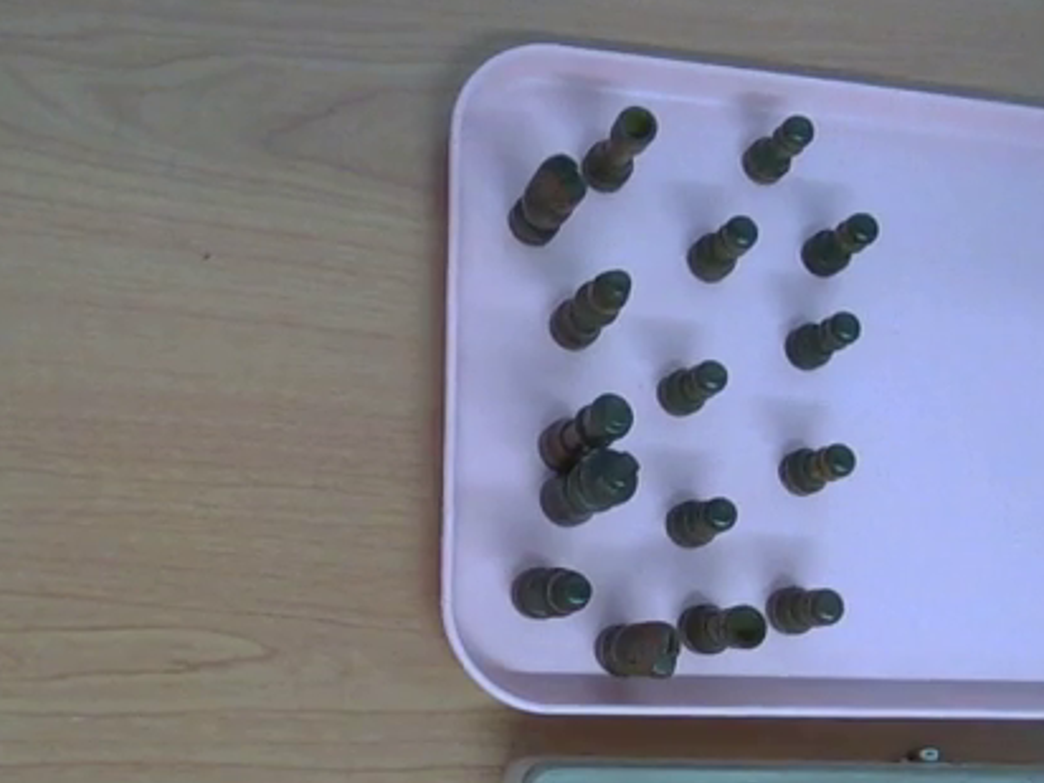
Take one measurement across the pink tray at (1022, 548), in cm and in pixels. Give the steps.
True size ≈ 22.0 cm
Edge pixels: (837, 712), (841, 81)
Size in pixels = sqrt((841 - 837)^2 + (712 - 81)^2) = 631 px
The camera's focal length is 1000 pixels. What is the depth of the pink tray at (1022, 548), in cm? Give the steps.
Depth = focal length * true size / size in pixels = 1000 * 22.0 / 631 = 34.9 cm
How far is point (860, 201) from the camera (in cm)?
35.5
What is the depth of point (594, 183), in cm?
33.4
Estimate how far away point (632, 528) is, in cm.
32.6
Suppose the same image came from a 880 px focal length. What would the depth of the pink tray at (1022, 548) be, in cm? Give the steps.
Depth = focal length * true size / size in pixels = 880 * 22.0 / 631 = 30.7 cm
